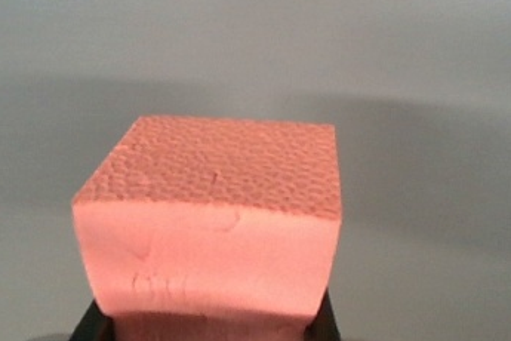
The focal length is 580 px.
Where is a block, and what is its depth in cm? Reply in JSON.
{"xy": [208, 218], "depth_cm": 12.5}
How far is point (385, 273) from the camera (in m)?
0.313
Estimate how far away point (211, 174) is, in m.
0.139
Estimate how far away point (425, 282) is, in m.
0.311
